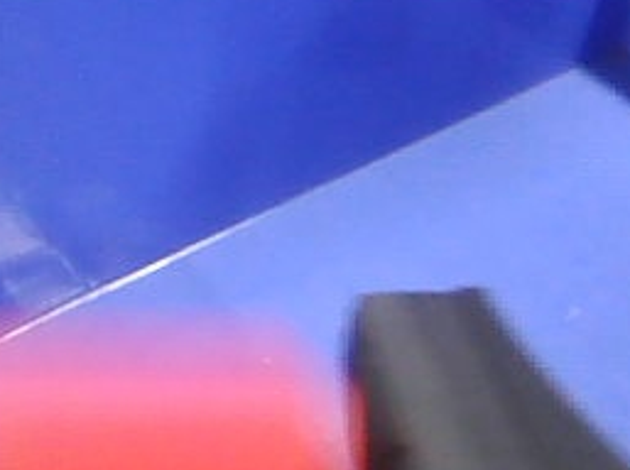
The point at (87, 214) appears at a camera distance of 16.4 inches.
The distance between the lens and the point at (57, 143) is 15.3 inches.
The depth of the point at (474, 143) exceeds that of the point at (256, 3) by 3.8 inches.
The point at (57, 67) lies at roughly 14.6 inches from the camera.
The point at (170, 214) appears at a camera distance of 17.4 inches.
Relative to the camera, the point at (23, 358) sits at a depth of 16.1 inches.
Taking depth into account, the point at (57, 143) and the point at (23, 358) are 3.0 inches apart.
